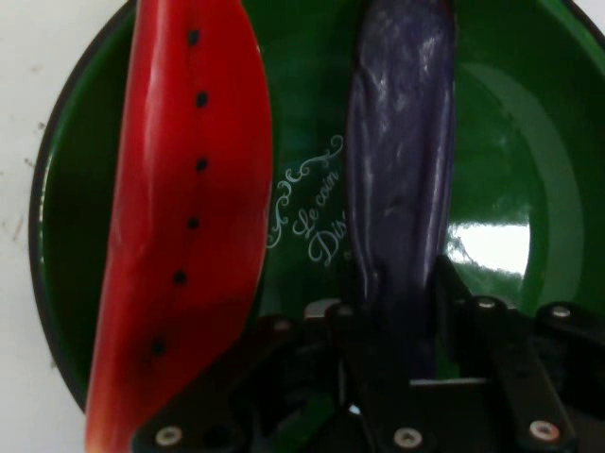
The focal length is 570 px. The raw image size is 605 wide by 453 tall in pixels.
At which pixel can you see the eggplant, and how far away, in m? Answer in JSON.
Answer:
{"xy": [401, 179], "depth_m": 0.184}

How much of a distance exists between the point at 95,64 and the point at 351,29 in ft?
0.306

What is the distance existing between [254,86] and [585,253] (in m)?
0.133

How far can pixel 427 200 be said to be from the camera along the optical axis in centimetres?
18.3

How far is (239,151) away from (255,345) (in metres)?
0.078

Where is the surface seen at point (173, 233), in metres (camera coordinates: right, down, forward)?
(-0.038, 0.002, 0.168)

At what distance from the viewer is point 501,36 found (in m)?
0.200

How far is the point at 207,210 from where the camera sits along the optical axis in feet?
0.592

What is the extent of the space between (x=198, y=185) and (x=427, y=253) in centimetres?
7.6

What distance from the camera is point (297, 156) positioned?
226mm

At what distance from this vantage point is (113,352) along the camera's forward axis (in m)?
0.158

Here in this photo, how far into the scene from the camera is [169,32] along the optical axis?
0.509 ft

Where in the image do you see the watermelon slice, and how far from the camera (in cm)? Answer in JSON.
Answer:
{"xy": [183, 217], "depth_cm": 17.1}

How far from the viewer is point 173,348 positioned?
174 millimetres

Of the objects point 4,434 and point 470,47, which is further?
point 4,434

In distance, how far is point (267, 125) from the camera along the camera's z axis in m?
0.208

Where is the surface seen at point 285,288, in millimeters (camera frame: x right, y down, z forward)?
(-7, 25, 228)

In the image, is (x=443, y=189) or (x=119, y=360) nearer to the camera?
(x=119, y=360)

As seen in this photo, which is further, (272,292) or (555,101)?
(272,292)
